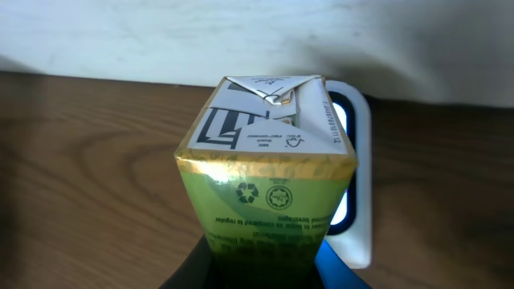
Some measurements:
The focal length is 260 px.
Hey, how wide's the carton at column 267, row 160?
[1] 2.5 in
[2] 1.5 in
2
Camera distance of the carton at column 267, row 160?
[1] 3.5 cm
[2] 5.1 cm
2
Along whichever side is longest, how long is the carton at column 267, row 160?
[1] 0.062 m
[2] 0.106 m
1
